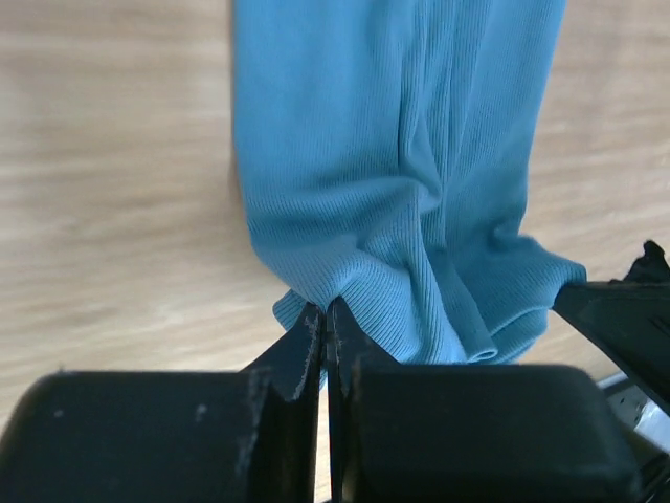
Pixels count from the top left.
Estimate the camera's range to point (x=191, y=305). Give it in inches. Seen from the camera, point (x=191, y=305) lies at a depth of 7.5 inches.
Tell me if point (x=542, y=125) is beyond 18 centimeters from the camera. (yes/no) yes
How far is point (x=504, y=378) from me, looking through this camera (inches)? The distance between the lens and point (x=504, y=378) is 1.3 inches.
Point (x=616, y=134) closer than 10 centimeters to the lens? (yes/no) no
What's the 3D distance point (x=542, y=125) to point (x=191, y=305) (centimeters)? The actual distance between point (x=542, y=125) and point (x=191, y=305) is close to 22.5 centimeters.
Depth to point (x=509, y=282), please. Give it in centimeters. Point (x=509, y=282) lies at roughly 19.3 centimeters from the camera.
